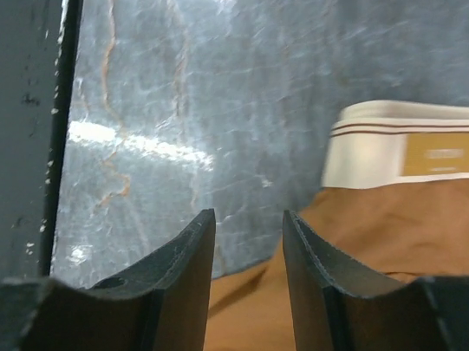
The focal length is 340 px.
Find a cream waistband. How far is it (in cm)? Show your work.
Position in the image: (387, 142)
Endpoints: (427, 104), (427, 180)
Apparent size = 180 - 104 = 76 px
True size: about 4.2 cm
Depth = focal length * true size / apparent size = 340 * 4.2 / 76 = 18.8 cm
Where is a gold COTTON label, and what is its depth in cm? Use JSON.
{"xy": [433, 152], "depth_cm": 18.6}
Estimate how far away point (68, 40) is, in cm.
19.0
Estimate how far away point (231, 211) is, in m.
0.214
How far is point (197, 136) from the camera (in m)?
0.203
